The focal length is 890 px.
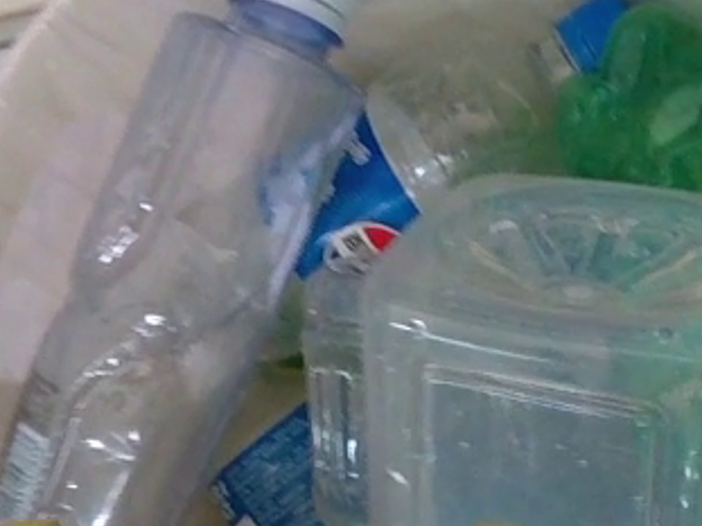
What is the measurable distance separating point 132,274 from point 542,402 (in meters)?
0.110

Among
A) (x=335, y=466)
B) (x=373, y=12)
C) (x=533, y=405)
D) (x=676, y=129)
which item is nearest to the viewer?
(x=533, y=405)

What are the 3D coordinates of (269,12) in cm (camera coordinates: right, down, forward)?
(-2.1, -6.5, 22.9)

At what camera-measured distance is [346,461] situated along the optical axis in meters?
0.219

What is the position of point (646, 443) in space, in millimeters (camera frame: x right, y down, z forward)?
(45, 28, 142)

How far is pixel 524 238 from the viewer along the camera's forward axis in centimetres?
15.8

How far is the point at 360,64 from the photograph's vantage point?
0.287 metres

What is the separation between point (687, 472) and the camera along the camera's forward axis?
143mm

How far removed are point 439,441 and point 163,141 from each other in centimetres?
11.4

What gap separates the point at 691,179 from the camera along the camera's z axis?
7.63 inches

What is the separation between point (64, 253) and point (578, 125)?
0.498 ft

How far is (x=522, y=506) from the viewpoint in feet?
0.486

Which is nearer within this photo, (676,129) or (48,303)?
(676,129)

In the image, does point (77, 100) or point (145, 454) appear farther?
point (77, 100)

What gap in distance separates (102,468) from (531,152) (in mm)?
139

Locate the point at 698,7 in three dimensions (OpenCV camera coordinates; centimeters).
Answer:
(8.4, -6.2, 22.4)

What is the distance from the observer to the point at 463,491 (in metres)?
0.150

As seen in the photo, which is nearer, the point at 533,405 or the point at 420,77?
the point at 533,405

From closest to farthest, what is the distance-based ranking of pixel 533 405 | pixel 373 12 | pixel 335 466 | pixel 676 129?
1. pixel 533 405
2. pixel 676 129
3. pixel 335 466
4. pixel 373 12

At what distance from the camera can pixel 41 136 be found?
9.67 inches

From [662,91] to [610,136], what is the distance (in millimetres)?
16

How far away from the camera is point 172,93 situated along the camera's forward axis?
0.229m

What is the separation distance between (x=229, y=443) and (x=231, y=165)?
0.362 ft
